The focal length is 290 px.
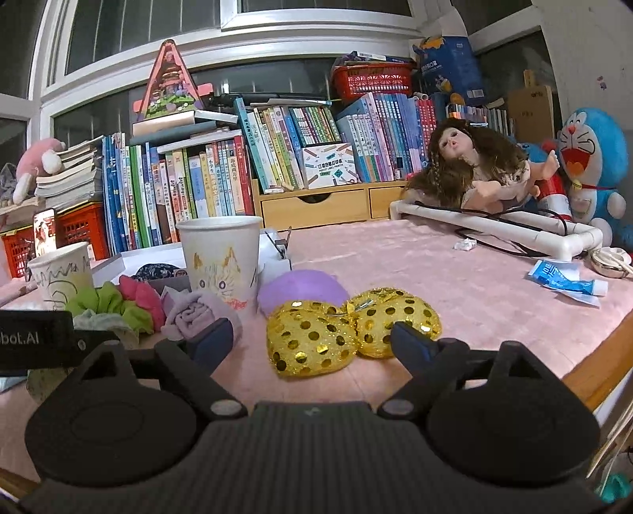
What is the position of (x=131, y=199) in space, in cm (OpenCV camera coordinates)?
(-41.6, -12.2, 57.6)

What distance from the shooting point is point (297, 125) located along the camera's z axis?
672mm

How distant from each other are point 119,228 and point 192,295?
1.736ft

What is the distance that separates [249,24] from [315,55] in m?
0.223

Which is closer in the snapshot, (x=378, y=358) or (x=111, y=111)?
(x=378, y=358)

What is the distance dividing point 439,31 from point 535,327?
783 millimetres

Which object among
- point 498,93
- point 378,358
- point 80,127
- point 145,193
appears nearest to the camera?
point 378,358

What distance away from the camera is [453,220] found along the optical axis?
429mm

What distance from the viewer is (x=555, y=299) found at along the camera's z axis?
19.4cm

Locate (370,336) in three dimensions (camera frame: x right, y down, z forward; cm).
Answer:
(3.3, 4.8, 16.1)

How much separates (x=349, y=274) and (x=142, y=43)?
1057 millimetres

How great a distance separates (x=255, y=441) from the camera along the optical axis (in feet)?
0.150

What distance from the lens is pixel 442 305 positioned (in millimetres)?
237

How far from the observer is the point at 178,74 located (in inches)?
24.05

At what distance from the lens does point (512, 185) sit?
0.377m

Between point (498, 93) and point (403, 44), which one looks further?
point (403, 44)

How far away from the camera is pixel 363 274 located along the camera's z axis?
0.337 m

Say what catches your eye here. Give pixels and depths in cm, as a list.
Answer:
- blue tube (554, 277): 22.3 cm
- doll (475, 165): 43.3 cm
